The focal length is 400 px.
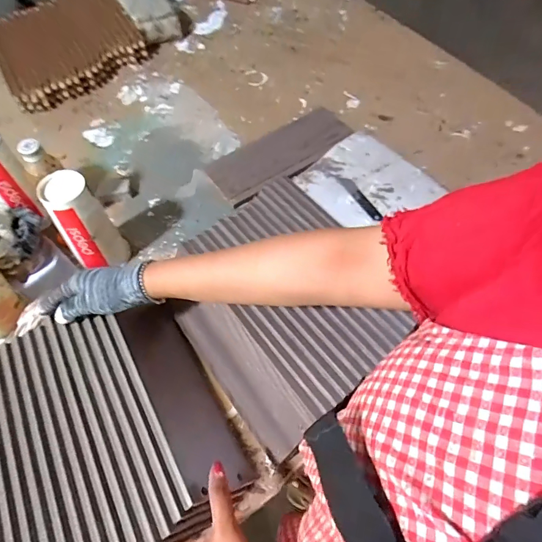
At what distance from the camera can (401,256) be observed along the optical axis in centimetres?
30.3

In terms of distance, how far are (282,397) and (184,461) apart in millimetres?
125

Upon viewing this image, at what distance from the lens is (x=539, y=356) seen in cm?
17.7

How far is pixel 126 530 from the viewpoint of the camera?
0.376 m

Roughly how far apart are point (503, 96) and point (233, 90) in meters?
0.585

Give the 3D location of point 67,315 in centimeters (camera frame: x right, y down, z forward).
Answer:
(-24.7, 5.5, 47.6)

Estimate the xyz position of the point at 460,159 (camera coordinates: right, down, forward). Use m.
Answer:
(0.384, -0.225, 0.822)

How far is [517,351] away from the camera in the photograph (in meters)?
0.188

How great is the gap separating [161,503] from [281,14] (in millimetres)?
1192

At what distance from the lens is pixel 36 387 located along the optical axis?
472 millimetres

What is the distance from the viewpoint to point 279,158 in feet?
2.584

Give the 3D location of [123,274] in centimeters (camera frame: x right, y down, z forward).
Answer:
(-17.4, 0.4, 46.5)

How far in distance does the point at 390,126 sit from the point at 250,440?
27.39 inches

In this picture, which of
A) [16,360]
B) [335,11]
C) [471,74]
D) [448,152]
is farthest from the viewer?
[335,11]

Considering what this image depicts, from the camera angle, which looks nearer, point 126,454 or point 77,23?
point 126,454

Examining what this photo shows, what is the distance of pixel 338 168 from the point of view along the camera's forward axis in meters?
0.646

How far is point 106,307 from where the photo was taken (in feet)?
1.502

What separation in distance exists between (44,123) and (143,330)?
0.604 meters

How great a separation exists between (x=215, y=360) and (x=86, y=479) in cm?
20.2

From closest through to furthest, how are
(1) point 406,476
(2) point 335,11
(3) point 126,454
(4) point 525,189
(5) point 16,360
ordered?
(1) point 406,476
(4) point 525,189
(3) point 126,454
(5) point 16,360
(2) point 335,11

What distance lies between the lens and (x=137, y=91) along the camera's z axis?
91.6 cm

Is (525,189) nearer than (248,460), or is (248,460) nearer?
(525,189)

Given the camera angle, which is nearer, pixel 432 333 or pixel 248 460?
pixel 432 333
